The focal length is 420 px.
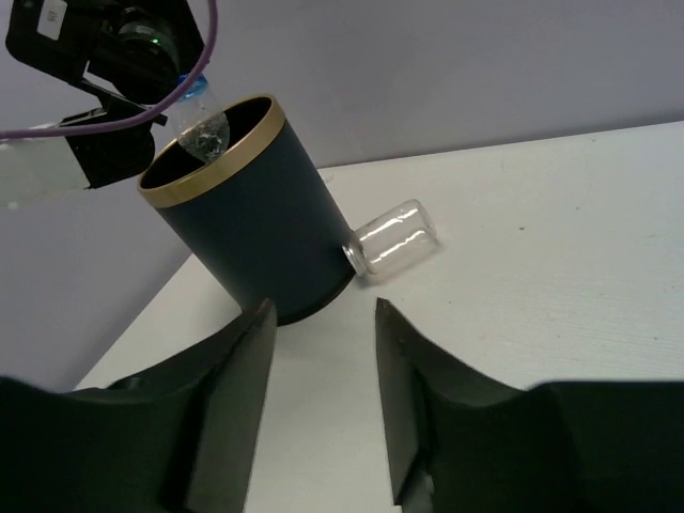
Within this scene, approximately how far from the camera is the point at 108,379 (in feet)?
2.450

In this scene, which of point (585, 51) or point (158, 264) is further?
point (158, 264)

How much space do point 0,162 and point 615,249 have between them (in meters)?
0.609

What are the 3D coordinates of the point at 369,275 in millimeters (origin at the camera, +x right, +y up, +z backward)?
(41, -19, -635)

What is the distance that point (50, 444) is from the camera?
3.8 centimetres

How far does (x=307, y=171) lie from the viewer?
574 millimetres

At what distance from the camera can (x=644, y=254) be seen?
0.455 m

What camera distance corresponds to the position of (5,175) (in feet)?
1.107

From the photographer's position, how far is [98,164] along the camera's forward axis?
1.176 ft

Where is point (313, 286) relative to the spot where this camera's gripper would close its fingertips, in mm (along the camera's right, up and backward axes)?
(-36, -18, -462)

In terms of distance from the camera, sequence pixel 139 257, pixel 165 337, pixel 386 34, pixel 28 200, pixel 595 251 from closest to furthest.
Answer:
pixel 28 200, pixel 595 251, pixel 386 34, pixel 165 337, pixel 139 257

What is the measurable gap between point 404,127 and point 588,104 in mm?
307

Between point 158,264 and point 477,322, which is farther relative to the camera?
point 158,264

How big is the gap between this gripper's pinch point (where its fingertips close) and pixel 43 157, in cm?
32.4

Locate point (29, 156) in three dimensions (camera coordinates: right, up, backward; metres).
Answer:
(-0.255, 0.087, -0.337)

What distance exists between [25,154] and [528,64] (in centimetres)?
64.0

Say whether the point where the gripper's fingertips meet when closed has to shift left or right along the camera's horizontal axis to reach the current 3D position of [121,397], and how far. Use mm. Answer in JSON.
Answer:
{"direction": "left", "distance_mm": 27}

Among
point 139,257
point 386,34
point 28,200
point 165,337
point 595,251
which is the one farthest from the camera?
point 139,257

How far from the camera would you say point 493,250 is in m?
0.559

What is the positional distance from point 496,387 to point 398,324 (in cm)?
4.0

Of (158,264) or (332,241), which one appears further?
(158,264)

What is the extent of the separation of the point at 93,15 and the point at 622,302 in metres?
0.549

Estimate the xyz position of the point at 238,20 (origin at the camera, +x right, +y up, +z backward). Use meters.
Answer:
(-0.195, 0.456, -0.781)

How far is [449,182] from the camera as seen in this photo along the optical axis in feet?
2.345

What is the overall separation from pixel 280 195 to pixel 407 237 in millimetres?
198

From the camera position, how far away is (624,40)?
1.790 feet

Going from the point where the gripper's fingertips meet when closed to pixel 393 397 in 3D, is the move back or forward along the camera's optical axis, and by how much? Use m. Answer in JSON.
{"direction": "back", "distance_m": 0.059}
